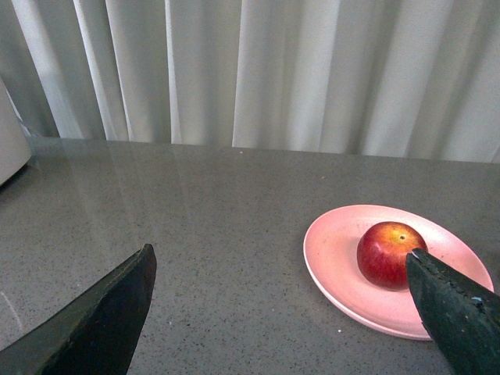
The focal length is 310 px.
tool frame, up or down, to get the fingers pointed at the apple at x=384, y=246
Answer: To aim directly at the apple at x=384, y=246, the end effector must shift, in its own frame, down.
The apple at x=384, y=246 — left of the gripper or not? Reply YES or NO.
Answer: NO
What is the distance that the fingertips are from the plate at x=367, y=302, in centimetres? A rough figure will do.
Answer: It's 31 cm.
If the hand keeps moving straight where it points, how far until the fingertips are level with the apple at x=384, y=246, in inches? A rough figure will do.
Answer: I'd say 8 in.
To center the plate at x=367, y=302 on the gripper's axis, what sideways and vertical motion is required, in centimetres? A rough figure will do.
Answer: It's 13 cm right and 23 cm down in the gripper's frame.
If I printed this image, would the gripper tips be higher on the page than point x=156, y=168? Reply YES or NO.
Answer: NO.
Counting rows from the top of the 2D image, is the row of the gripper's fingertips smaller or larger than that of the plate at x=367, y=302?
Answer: The row number is smaller for the gripper's fingertips.
